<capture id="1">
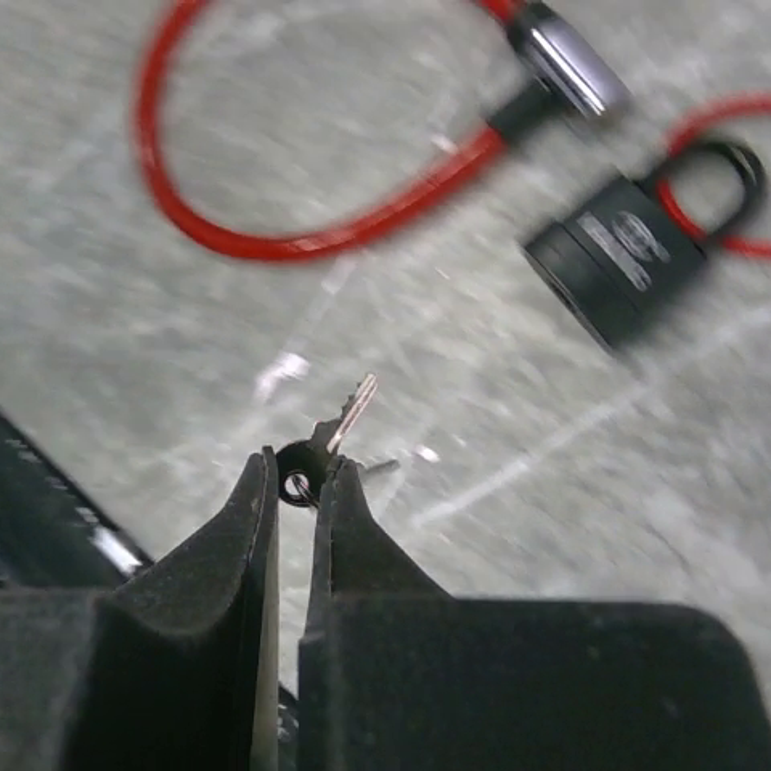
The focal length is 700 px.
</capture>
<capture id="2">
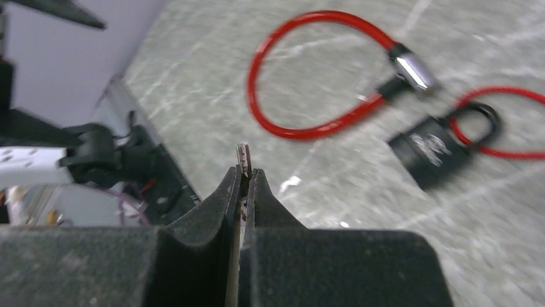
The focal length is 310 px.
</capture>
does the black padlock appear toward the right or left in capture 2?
right
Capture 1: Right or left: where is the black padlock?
right
